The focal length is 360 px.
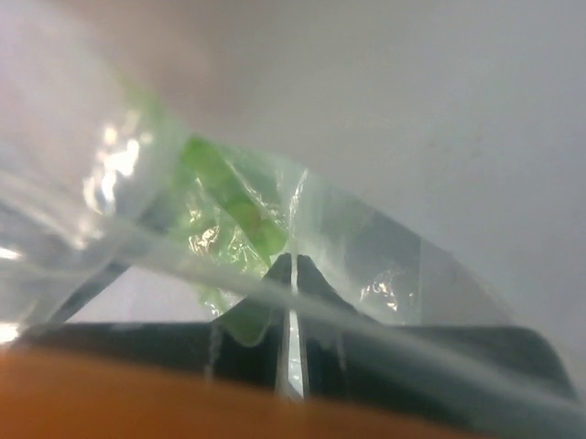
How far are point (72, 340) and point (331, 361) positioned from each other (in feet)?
0.092

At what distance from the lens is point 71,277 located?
183mm

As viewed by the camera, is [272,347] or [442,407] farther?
[272,347]

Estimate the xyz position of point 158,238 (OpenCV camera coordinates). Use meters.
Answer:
(-0.073, 0.011, 0.191)

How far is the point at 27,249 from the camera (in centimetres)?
17.8

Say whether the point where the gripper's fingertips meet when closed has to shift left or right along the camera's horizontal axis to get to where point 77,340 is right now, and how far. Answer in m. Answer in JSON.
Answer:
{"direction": "left", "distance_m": 0.020}

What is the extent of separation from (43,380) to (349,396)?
2.8 centimetres

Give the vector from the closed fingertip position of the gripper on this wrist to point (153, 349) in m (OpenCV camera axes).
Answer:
(-0.012, -0.005, -0.117)

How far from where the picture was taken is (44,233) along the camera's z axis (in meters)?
0.181

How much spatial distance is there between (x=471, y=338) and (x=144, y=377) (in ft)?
0.098

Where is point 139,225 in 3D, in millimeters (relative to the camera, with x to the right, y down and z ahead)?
(-83, 4, 190)

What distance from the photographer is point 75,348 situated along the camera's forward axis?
0.033 metres

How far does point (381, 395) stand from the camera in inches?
1.19

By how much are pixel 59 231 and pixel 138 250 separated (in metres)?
0.040

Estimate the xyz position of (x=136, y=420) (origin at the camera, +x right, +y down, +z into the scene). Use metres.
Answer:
(-0.013, 0.017, 0.029)

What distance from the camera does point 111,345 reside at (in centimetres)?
3.3

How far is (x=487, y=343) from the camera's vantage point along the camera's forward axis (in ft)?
0.108

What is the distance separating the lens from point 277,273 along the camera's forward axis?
121mm

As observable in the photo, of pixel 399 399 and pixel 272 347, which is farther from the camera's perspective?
pixel 272 347

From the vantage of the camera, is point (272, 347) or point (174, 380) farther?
point (272, 347)

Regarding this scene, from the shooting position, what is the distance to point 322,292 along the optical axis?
103mm

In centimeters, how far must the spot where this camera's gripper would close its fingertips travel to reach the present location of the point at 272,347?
9.0
